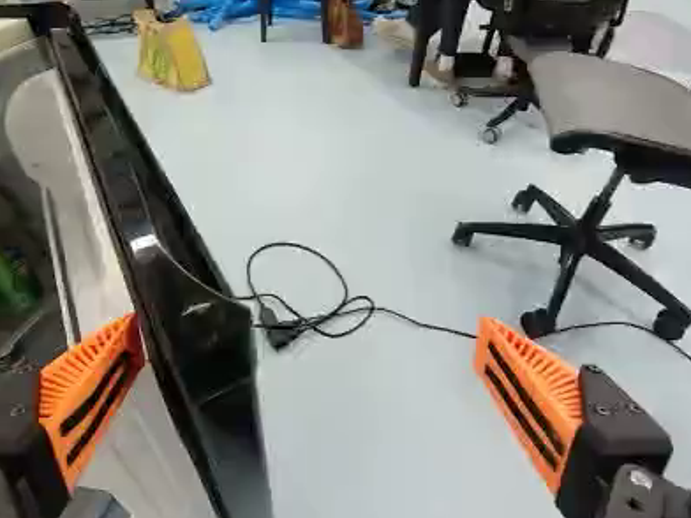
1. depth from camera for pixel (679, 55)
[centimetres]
I'd estimate 298.5 centimetres.
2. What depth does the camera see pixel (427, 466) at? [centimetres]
I'd say 91.2 centimetres.
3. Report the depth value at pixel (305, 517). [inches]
Somewhere near 31.8 inches.
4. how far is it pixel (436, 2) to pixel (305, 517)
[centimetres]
Somewhere around 227.6 centimetres.
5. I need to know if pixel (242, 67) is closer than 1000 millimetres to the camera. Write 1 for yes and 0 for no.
0
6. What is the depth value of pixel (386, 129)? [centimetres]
197.7 centimetres.
